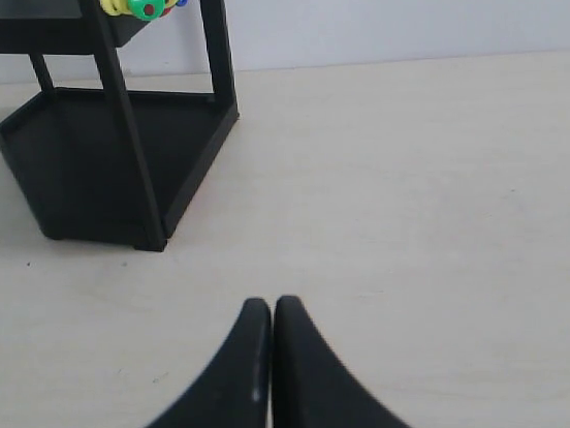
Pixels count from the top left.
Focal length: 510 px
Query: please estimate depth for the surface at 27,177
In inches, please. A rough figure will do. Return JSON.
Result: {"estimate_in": 18}
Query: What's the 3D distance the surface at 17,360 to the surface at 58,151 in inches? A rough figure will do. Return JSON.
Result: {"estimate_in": 10}
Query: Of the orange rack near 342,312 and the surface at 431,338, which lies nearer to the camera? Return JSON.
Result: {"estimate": null}
